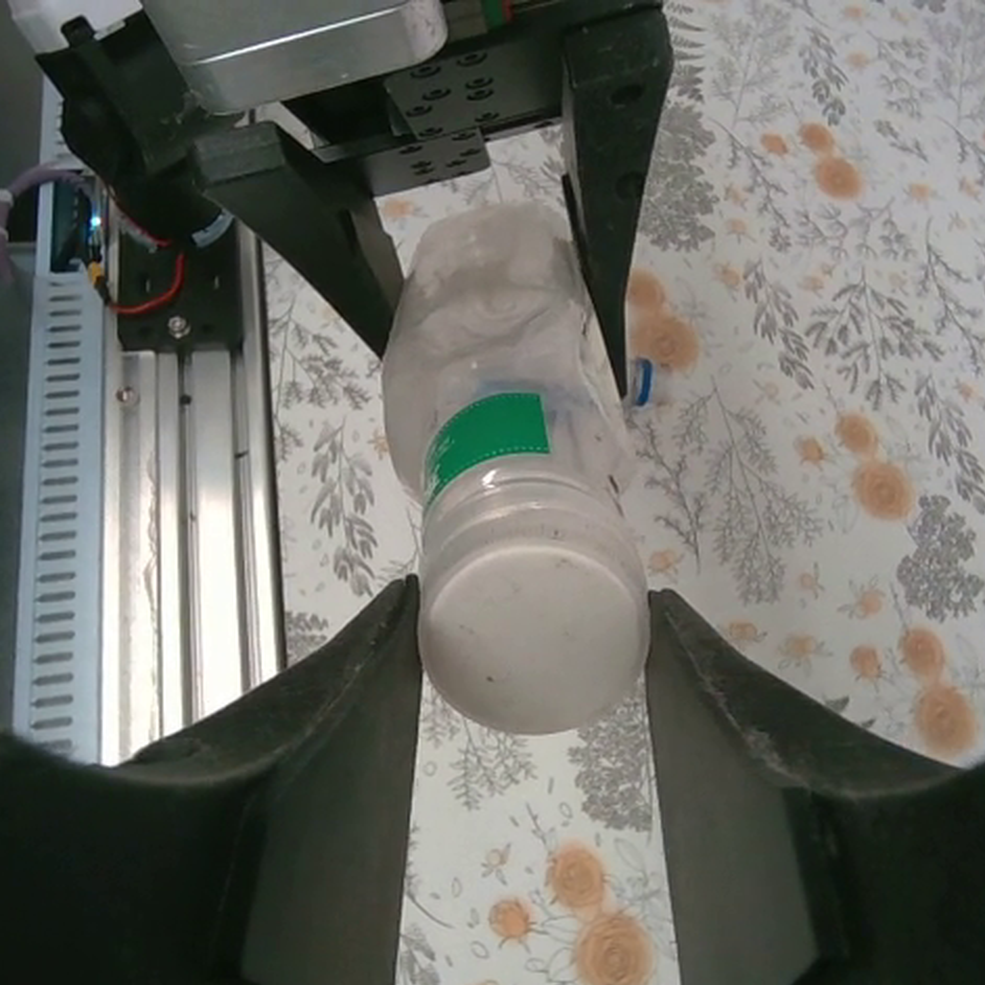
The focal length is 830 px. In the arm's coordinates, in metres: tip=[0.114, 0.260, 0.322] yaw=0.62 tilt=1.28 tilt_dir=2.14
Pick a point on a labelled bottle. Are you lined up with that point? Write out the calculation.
Labelled bottle: at (505, 413)
Spot straight below the gripper: (538, 604)
Offset right in the picture: about -0.006 m
Offset up in the picture: about 0.043 m
Picture right, in the arm's axes = (cos(yaw), sin(yaw)) = (cos(0.62), sin(0.62)) = (0.814, 0.581)
Picture up, in the arm's axes = (-sin(yaw), cos(yaw)) = (-0.581, 0.814)
Move = offset right * picture right + offset up * picture up = -0.006 * (0.814, 0.581) + 0.043 * (-0.581, 0.814) = (-0.030, 0.032) m
Target = tip + move = (0.114, 0.260) + (-0.030, 0.032) = (0.084, 0.292) m
Distance to move = sqrt((-0.030)^2 + 0.032^2) = 0.044 m
Lined up (within 0.02 m)? 0.044 >= 0.02, so no
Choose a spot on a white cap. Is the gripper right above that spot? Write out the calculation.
White cap: at (536, 615)
Spot straight below the gripper: (538, 604)
Offset right in the picture: about -0.002 m
Offset up in the picture: about -0.005 m
Picture right, in the arm's axes = (cos(yaw), sin(yaw)) = (cos(0.62), sin(0.62)) = (0.814, 0.581)
Picture up, in the arm's axes = (-sin(yaw), cos(yaw)) = (-0.581, 0.814)
Move = offset right * picture right + offset up * picture up = -0.002 * (0.814, 0.581) + (-0.005) * (-0.581, 0.814) = (0.001, -0.005) m
Target = tip + move = (0.114, 0.260) + (0.001, -0.005) = (0.115, 0.255) m
Distance to move = sqrt(0.001^2 + (-0.005)^2) = 0.005 m
Lined up (within 0.02 m)? 0.005 < 0.02, so yes
